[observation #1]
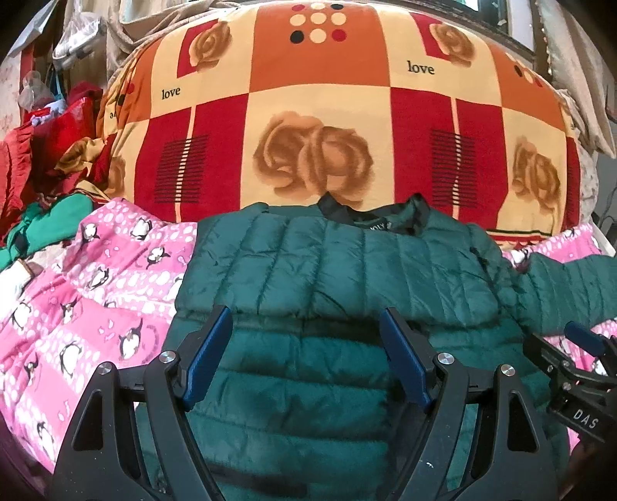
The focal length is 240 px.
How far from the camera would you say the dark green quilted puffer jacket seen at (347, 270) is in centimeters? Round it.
I'd estimate 25 centimetres.
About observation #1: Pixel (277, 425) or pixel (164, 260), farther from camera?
The more distant is pixel (164, 260).
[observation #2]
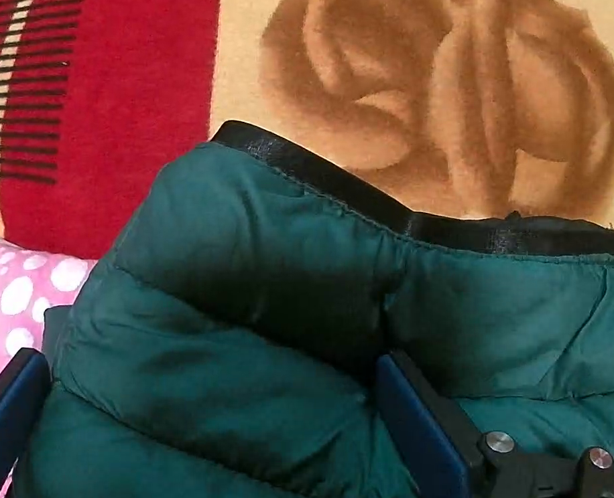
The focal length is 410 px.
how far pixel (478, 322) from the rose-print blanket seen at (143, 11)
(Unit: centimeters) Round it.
It's about 20 centimetres.
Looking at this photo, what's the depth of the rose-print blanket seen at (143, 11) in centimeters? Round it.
The camera is 18 centimetres from the rose-print blanket seen at (143, 11).
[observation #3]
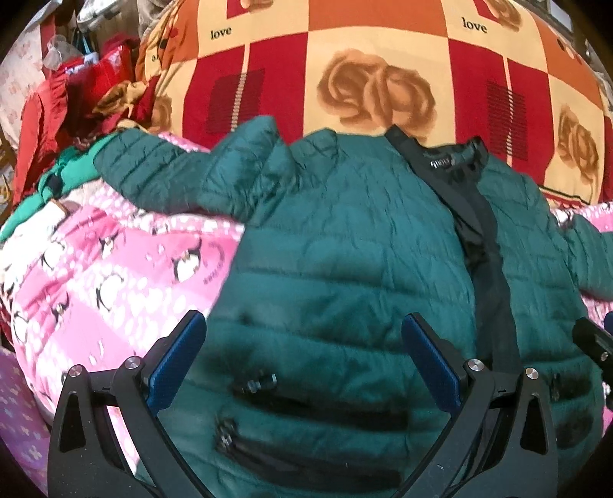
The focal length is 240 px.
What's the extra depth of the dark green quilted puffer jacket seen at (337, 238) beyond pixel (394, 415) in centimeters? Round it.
About 9 centimetres further away.
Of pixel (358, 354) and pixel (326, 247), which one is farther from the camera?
Pixel (326, 247), by depth.
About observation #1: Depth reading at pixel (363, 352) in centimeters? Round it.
20 centimetres, roughly.
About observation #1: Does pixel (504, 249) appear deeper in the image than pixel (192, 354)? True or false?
True.
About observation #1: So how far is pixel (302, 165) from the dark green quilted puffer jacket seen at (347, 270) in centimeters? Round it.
My estimate is 22 centimetres.
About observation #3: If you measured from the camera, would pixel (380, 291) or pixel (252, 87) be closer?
Pixel (380, 291) is nearer the lens.
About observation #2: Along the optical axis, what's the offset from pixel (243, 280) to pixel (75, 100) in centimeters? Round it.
That's about 7 centimetres.
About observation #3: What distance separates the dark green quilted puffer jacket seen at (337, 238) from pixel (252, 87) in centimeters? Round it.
Looks like 37 centimetres.
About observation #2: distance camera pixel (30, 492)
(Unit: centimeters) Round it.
7 centimetres or so.
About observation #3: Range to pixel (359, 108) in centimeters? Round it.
About 33 centimetres from the camera.
